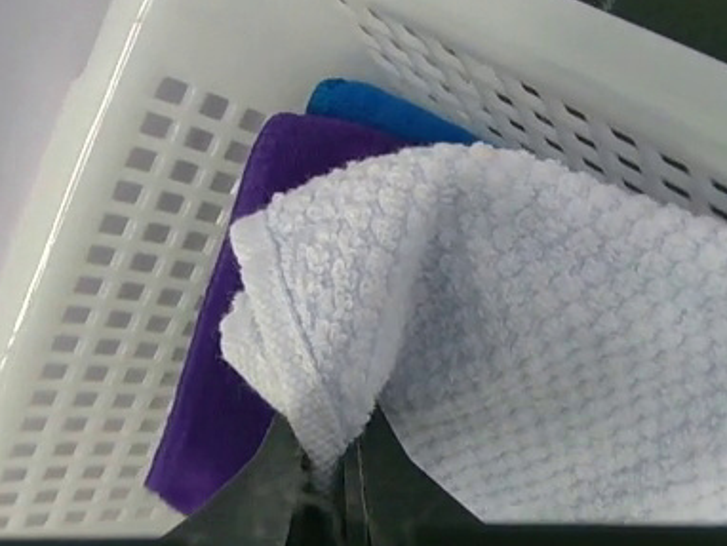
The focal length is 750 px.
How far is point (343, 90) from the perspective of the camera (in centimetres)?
21.0

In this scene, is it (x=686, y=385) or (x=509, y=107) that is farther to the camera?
(x=509, y=107)

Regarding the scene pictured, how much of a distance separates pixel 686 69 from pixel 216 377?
14.6 centimetres

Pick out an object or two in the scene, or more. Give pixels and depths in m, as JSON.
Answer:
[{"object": "purple towel", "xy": [217, 408], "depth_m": 0.215}, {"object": "white waffle-weave towel", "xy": [657, 341], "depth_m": 0.139}]

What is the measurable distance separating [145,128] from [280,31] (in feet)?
0.147

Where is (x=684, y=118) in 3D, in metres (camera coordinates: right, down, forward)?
(0.051, -0.024, 0.121)

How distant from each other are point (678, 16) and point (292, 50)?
0.367ft

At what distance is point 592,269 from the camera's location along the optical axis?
5.49 inches

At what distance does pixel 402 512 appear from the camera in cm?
8.6

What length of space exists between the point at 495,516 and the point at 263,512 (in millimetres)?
84

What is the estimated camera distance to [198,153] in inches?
8.59

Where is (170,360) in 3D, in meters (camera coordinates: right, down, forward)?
(-0.066, 0.030, 0.252)

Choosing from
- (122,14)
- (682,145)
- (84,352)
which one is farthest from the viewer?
(84,352)

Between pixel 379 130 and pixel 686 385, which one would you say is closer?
pixel 686 385

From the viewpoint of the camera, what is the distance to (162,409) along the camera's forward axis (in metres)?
0.263

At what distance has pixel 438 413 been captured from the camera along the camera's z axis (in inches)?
5.98

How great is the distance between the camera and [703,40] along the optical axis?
0.217 meters

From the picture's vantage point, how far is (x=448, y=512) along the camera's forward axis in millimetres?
87
